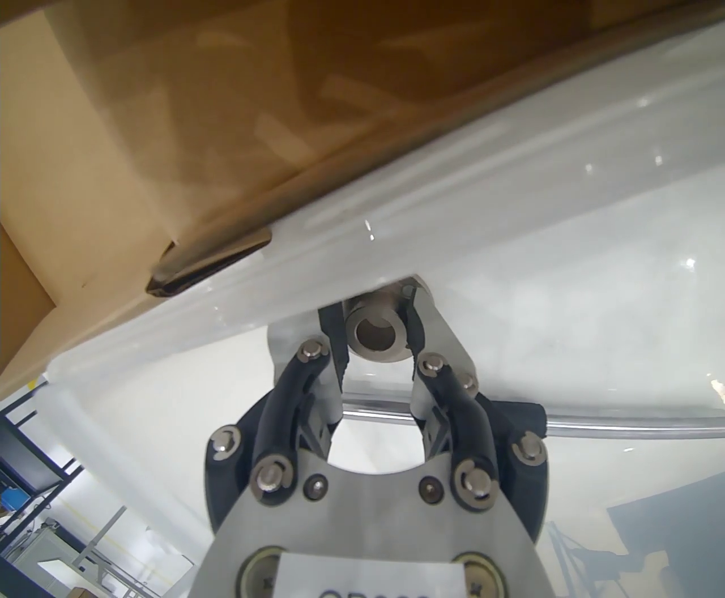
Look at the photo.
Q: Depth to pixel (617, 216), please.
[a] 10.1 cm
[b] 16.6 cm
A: a
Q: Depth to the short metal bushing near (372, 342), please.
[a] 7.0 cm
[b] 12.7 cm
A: b
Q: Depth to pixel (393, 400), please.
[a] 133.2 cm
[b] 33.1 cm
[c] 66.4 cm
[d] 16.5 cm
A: d
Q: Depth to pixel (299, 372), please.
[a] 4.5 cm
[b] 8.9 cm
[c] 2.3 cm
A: b
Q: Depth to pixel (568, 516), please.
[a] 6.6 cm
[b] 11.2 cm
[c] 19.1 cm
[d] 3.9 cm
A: c
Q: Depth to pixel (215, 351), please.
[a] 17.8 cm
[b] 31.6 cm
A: a
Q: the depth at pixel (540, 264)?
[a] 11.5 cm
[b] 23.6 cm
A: a
